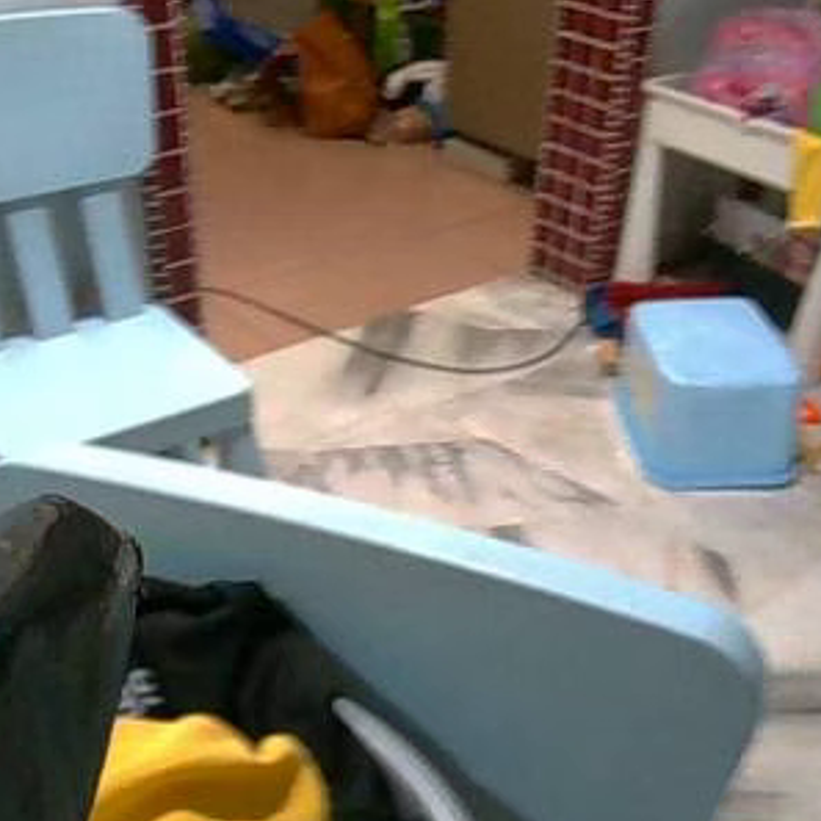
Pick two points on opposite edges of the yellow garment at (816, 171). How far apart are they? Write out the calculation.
Physical size ≈ 13.5 cm
Edge pixels: (812, 229), (820, 136)
Size in pixels = √((820 - 812)² + (229 - 136)²) = 93 px
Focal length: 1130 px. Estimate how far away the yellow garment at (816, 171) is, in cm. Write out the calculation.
Distance = focal length · physical size / size in pixels = 1130 · 13.5 / 93 = 164.0 cm
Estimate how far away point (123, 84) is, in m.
1.285
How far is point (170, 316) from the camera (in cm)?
139.4
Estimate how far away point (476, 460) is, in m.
1.642
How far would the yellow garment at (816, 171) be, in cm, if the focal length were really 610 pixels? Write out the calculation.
Distance = focal length · physical size / size in pixels = 610 · 13.5 / 93 = 88.5 cm
